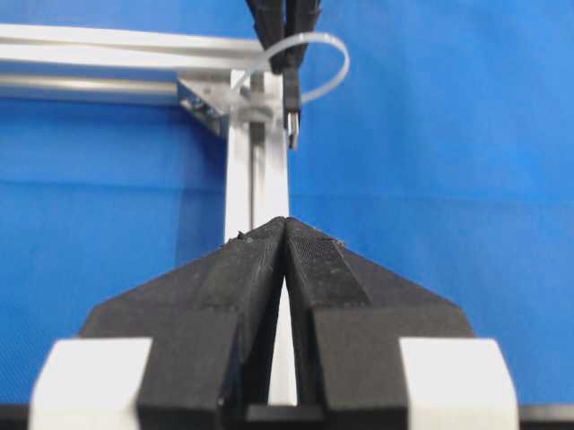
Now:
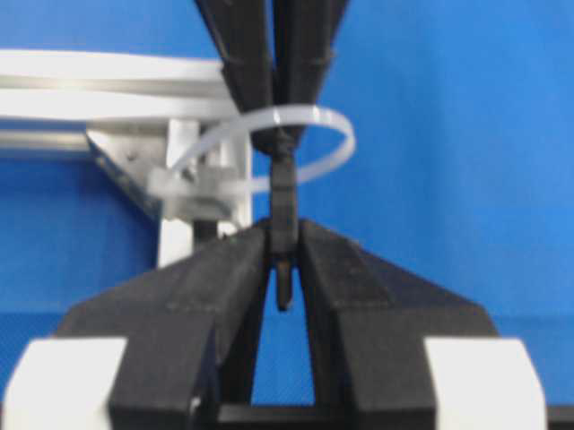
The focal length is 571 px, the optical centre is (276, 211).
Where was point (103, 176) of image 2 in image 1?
[186, 114]
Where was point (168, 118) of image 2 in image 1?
[230, 69]
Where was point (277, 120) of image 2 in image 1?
[302, 38]
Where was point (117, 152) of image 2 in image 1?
[196, 88]
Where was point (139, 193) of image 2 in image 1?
[212, 113]
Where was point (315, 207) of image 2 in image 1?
[324, 134]
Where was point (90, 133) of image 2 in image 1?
[179, 78]
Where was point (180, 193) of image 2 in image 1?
[241, 103]
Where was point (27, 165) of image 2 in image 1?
[133, 108]
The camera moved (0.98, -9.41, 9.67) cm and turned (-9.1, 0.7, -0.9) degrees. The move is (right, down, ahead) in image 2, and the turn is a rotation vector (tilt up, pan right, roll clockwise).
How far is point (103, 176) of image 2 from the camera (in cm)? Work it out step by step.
Same point in image 1: (186, 114)
Lens distortion: small
With the camera's turn undone = (186, 114) rotated by (9.1, -0.7, 0.9) degrees = (177, 15)
Shift in y = 15 − 176 = -161 px
Pixels from centre = 15 − 211 = -196 px
Depth = (focal length × move down − pixels from centre × move ahead) / shift = (571 × (-9.41) − (-196) × 9.67) / (-161) = (-5373.11 − (-1895.32)) / (-161) = -3477.79 / (-161) = 21.6 cm
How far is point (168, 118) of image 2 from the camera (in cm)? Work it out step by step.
Same point in image 1: (230, 69)
Lens distortion: small
With the camera's turn undone = (230, 69) rotated by (9.1, -0.7, 0.9) degrees = (223, -33)
Shift in y = -33 − 118 = -151 px
Pixels from centre = -33 − 211 = -244 px
Depth = (focal length × move down − pixels from centre × move ahead) / shift = (571 × (-9.41) − (-244) × 9.67) / (-151) = (-5373.11 − (-2359.48)) / (-151) = -3013.63 / (-151) = 20.0 cm
